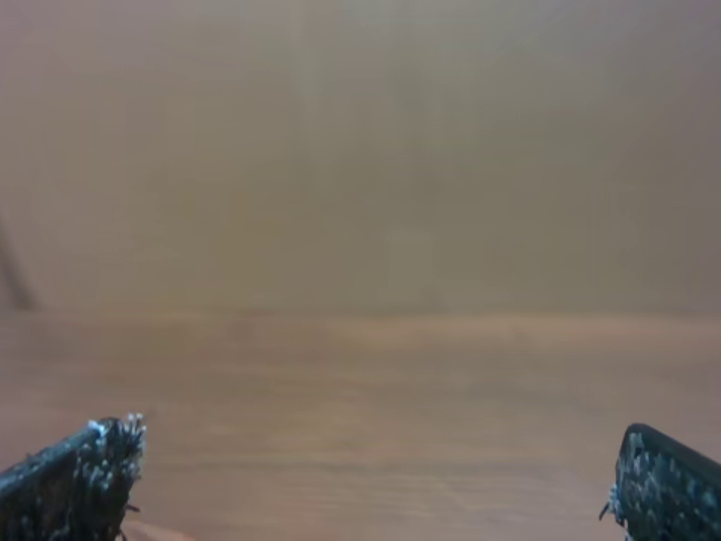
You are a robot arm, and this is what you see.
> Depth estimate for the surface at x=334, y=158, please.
~63.9 centimetres.
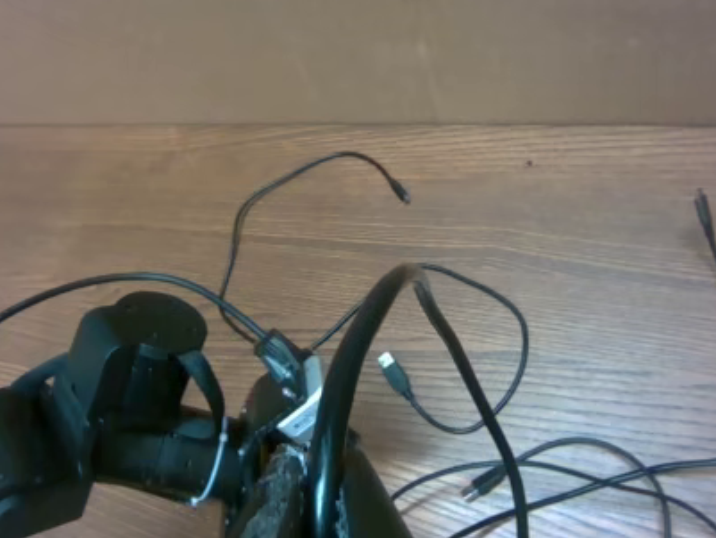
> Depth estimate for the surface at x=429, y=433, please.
~52.9 centimetres.
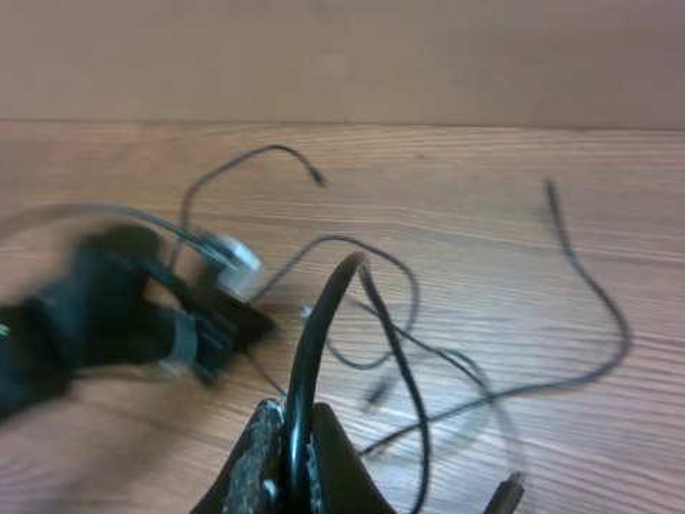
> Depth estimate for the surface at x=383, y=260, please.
~57.7 centimetres.
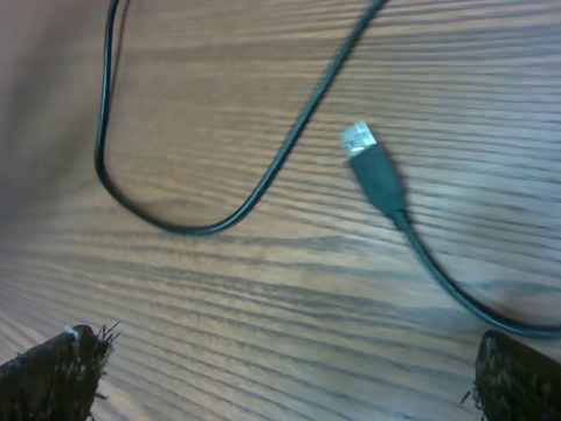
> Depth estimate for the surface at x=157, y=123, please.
~24.0 centimetres.
